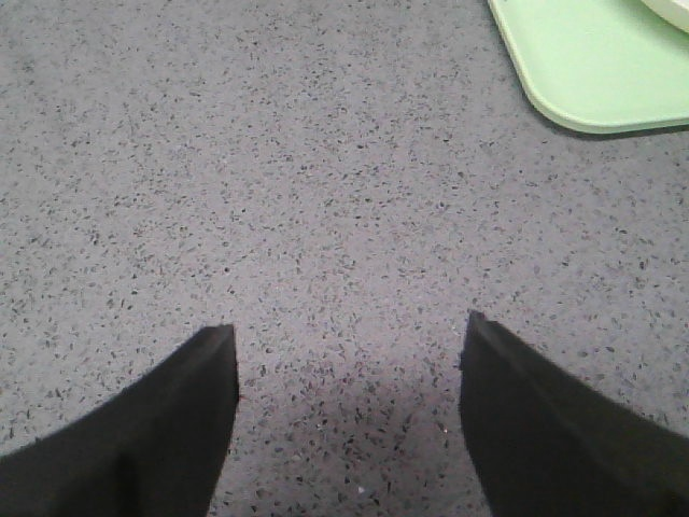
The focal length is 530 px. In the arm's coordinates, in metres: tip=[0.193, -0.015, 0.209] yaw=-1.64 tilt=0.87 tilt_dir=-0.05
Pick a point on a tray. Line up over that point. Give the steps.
Tray: pixel (603, 65)
Going straight down, the gripper lands at: (338, 450)
Gap right in the picture ≈ 0.143 m
Gap up in the picture ≈ 0.205 m
Picture right, in the arm's axes = (cos(yaw), sin(yaw)) = (cos(-1.64), sin(-1.64)) = (-0.069, -0.998)
Picture up, in the arm's axes = (-sin(yaw), cos(yaw)) = (0.998, -0.069)
Move = gap right * picture right + gap up * picture up = 0.143 * (-0.069, -0.998) + 0.205 * (0.998, -0.069) = (0.195, -0.157) m
Goal = tip + move = (0.193, -0.015) + (0.195, -0.157) = (0.388, -0.172) m
Distance to move = sqrt(0.195^2 + (-0.157)^2) = 0.250 m
Already lined up (within 0.02 m)? 0.250 >= 0.02, so no
